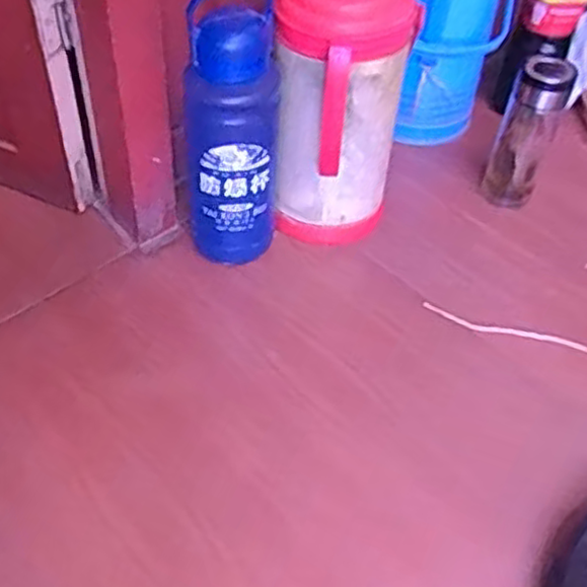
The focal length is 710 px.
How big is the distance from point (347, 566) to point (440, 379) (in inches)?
9.71

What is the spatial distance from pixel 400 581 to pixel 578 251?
0.489m

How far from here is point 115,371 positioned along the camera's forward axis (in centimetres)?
77.3

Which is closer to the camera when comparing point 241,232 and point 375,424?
point 375,424

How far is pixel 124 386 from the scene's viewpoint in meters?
0.760

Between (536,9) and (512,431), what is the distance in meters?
0.560

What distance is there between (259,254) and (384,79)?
0.826ft

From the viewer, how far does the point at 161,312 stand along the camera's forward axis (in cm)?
83.5

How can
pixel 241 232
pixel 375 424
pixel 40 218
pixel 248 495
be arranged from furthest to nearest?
1. pixel 40 218
2. pixel 241 232
3. pixel 375 424
4. pixel 248 495

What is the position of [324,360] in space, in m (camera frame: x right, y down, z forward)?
(0.034, 0.076, 0.811)

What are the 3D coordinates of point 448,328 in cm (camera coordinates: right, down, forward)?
(17.5, 4.1, 84.0)

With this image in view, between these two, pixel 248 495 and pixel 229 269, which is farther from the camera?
pixel 229 269

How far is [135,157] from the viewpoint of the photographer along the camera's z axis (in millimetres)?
798

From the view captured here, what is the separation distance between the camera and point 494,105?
1.135 m

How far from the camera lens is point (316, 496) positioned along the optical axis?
0.684 m

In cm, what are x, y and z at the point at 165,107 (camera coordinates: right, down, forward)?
(-14.6, -21.1, 79.4)

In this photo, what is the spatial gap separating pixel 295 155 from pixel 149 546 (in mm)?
451

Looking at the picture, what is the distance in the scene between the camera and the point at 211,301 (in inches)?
33.29

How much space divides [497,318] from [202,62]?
1.436 feet

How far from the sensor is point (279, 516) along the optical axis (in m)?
0.666

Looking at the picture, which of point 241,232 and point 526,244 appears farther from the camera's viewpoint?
point 526,244

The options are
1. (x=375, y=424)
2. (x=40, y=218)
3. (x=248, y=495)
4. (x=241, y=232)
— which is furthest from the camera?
(x=40, y=218)

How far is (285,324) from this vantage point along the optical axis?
0.836 metres
